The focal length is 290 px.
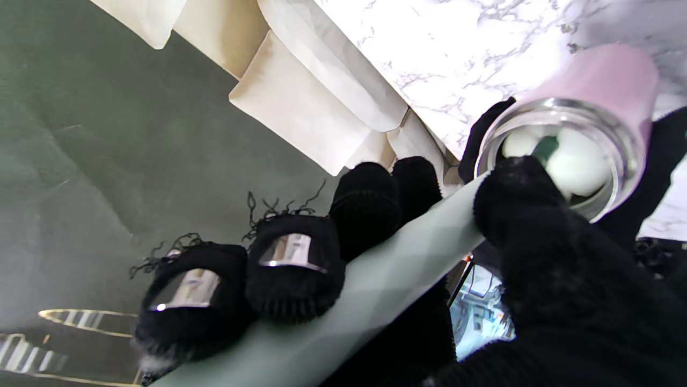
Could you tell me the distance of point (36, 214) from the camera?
1.337 feet

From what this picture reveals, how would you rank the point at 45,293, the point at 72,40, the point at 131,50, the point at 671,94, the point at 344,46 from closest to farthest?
1. the point at 671,94
2. the point at 72,40
3. the point at 131,50
4. the point at 45,293
5. the point at 344,46

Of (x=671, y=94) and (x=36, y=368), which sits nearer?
(x=671, y=94)

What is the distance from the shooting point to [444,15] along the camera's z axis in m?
0.321

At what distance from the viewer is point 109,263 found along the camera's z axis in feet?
1.640

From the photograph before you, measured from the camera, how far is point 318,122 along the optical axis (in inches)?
25.51

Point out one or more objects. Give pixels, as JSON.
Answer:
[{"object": "cup brush", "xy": [375, 284]}]

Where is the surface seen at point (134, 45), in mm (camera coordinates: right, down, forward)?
(-292, -220, 420)

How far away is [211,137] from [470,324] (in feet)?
9.584

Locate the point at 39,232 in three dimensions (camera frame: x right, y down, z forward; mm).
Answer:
(-430, 51, 417)

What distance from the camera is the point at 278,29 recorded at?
1.733 ft

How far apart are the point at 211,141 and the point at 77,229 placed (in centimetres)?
24.7

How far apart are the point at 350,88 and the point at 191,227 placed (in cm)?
43.7

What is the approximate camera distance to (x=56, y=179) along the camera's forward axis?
40.9 centimetres

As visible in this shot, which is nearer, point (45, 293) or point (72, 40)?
point (72, 40)

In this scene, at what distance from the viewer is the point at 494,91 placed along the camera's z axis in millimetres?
398

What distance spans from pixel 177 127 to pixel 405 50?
385 mm

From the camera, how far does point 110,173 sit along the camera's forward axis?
452 mm
